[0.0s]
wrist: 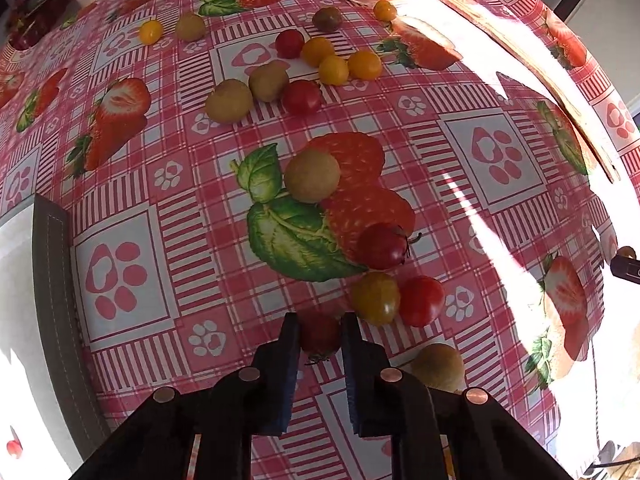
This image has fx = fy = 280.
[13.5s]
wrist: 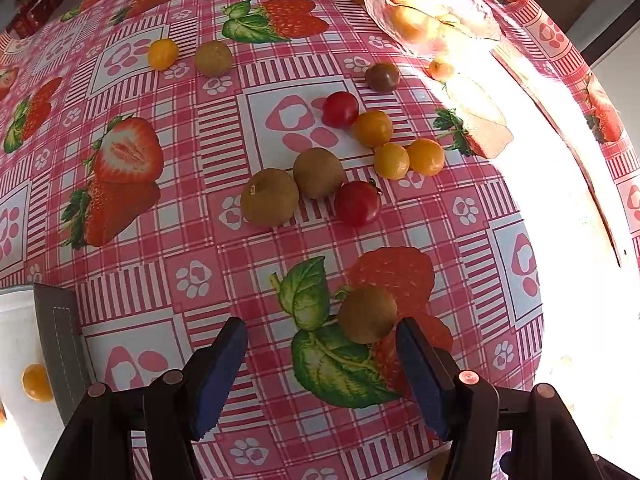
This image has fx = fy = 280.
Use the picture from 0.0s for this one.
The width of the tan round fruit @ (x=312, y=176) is 1.0 inches.
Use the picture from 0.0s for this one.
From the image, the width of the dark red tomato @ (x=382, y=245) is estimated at 0.9 inches.
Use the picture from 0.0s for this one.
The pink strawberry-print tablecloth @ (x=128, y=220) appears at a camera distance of 5.2 inches.
